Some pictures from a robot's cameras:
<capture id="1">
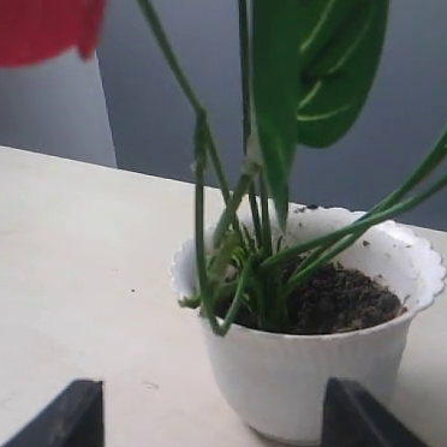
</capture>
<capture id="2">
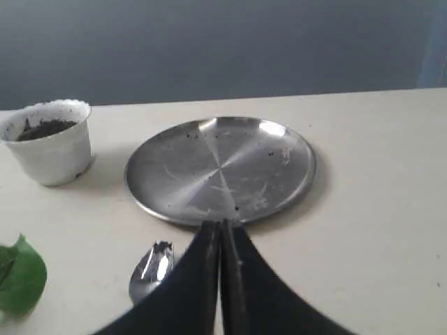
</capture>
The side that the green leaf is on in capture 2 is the left.
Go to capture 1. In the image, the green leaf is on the right.
